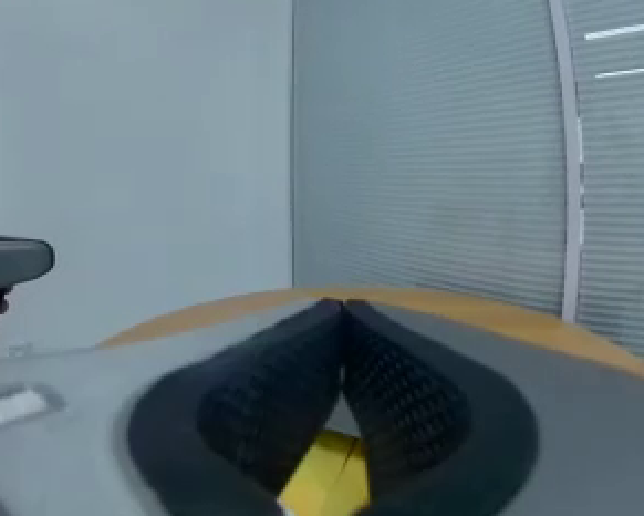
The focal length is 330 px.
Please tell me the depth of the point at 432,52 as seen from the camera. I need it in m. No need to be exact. 0.8 meters
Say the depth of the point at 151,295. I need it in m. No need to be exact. 1.4 meters
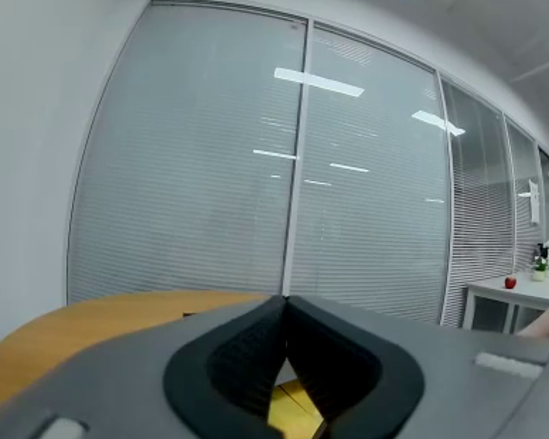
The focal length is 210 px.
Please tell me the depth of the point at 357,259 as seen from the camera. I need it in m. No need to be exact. 1.1 meters
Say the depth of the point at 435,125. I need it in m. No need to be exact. 1.2 meters
